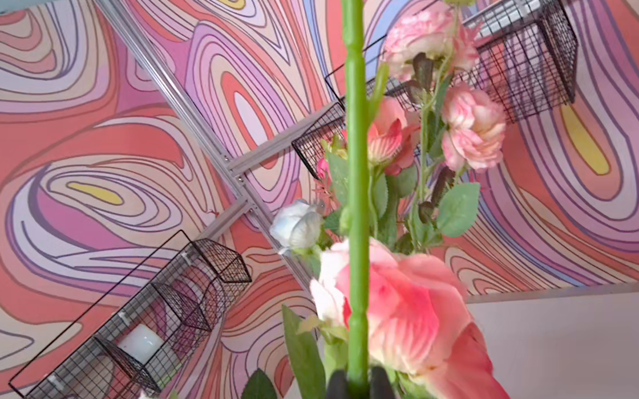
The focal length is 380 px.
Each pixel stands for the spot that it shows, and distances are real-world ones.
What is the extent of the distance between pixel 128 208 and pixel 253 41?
42.1 centimetres

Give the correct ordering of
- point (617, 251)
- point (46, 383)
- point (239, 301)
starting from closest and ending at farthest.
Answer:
point (617, 251), point (46, 383), point (239, 301)

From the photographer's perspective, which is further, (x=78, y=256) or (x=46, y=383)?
(x=78, y=256)

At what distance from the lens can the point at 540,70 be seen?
1.662 feet

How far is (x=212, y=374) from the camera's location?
900 millimetres

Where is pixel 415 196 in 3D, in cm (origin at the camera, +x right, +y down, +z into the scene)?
(8.7, -0.3, 33.9)

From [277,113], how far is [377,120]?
0.53m

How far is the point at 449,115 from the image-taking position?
0.28 m

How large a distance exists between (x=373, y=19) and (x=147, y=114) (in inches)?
22.91

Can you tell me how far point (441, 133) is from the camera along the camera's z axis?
296 mm

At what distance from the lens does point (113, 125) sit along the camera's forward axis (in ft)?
2.84

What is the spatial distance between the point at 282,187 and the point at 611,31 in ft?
2.35

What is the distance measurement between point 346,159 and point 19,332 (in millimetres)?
669

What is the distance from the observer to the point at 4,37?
77.1 cm

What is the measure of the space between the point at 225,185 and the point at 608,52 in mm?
835

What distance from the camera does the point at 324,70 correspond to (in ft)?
2.34

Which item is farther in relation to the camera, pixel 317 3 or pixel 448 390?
pixel 317 3

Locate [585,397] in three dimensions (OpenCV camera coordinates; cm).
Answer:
(35.4, 24.4, 49.7)

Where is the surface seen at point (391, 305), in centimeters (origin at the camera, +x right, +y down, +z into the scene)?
(3.5, 4.7, 18.5)

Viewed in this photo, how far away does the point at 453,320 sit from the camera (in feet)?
0.62

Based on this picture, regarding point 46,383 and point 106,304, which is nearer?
point 46,383

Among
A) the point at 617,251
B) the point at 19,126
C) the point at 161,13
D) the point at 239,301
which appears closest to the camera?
the point at 617,251

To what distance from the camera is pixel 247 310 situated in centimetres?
97.9
